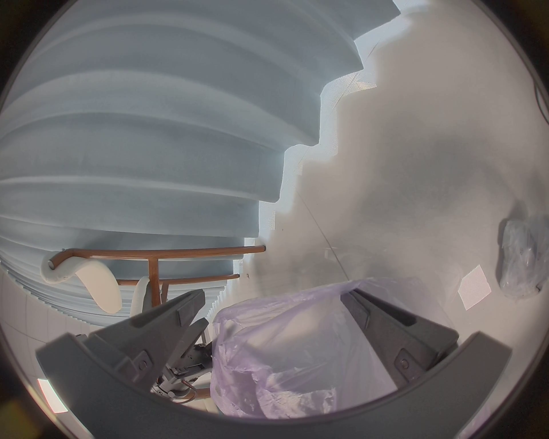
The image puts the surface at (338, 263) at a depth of 0.30 m.
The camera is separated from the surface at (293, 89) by 0.27 m.
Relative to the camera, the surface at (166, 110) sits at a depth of 0.22 m.
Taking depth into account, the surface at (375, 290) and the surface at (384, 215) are 0.13 m apart.
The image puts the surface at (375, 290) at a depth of 0.20 m.
